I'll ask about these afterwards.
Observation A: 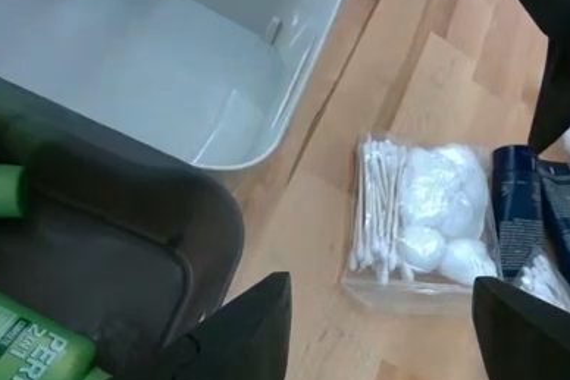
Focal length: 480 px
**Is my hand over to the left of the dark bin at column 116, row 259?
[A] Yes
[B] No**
[B]

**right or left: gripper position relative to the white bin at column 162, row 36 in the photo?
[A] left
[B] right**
[B]

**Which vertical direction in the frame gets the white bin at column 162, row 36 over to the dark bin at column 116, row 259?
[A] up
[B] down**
[B]

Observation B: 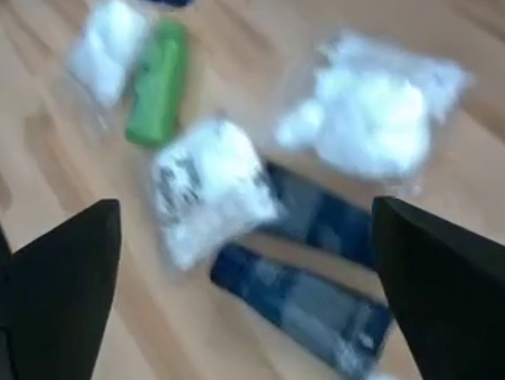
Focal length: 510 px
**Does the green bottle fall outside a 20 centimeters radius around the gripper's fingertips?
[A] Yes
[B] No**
[A]

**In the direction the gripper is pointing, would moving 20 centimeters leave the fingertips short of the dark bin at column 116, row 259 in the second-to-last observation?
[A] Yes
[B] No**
[B]

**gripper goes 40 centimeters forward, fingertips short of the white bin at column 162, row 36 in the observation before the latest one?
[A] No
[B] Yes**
[A]

